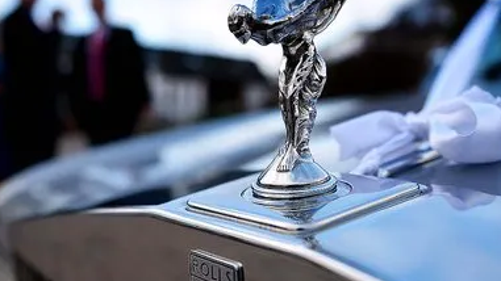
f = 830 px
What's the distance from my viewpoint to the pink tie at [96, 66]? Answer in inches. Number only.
173.9
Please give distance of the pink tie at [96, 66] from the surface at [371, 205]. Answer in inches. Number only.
133.6
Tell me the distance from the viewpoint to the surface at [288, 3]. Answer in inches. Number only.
45.8
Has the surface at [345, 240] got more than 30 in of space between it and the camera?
yes
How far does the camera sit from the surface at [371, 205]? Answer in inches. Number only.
45.2
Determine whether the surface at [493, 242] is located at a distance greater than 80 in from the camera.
no
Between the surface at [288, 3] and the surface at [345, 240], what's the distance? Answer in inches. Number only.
13.5
